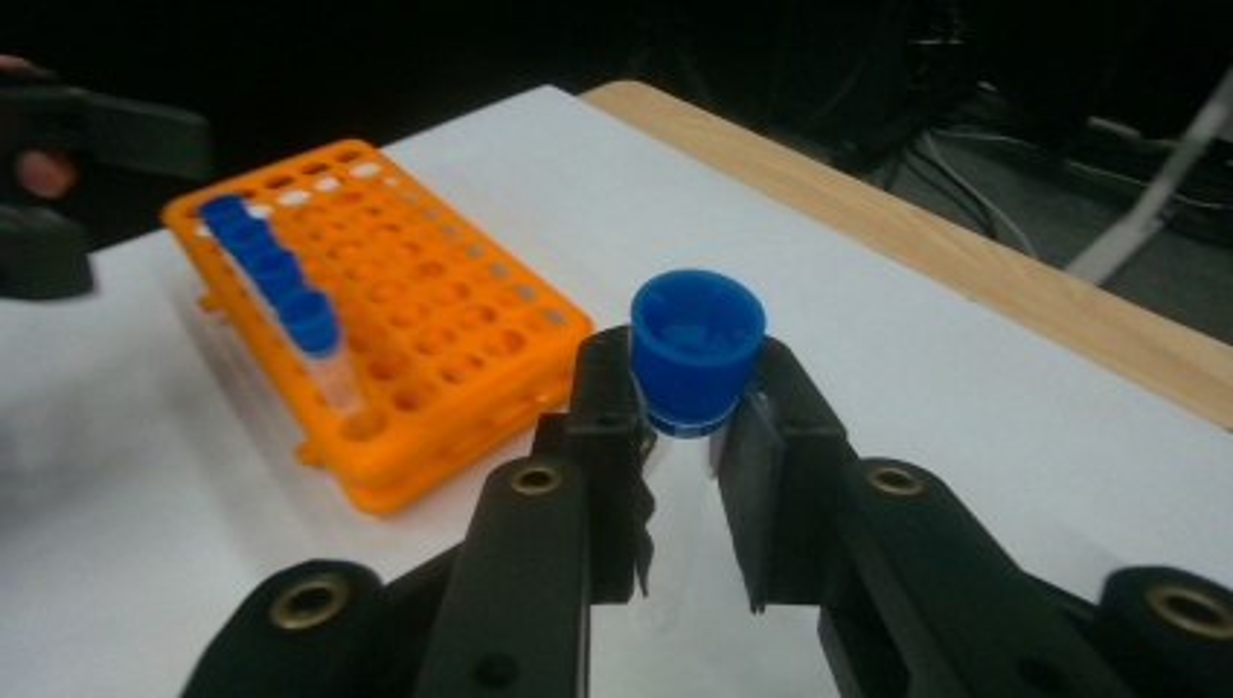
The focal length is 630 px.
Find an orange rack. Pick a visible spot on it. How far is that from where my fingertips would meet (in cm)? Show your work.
Where the fingertips would meet: pixel (665, 385), depth ≈ 11.2 cm
Orange rack: pixel (463, 333), depth ≈ 28.3 cm
Ahead = object depth - fingertip depth = 28.3 - 11.2 = 17.1 cm
Right of the fingertips ≈ -7.6 cm
Down from the fingertips ≈ -1.3 cm
Distance = sqrt(ahead^2 + right^2 + down^2) = sqrt(17.1^2 + (-7.6)^2 + (-1.3)^2) = 18.8 cm
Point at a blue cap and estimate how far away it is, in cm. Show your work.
Position in the image: (699, 318)
Edge pixels: (632, 353), (754, 353)
Apparent size = 754 - 632 = 122 px
Real size ≈ 1.3 cm
Distance from the camera = focal length * real size / apparent size = 630 * 1.3 / 122 = 6.7 cm
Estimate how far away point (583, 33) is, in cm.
143.3
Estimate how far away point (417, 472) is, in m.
0.262
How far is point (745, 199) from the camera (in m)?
0.440
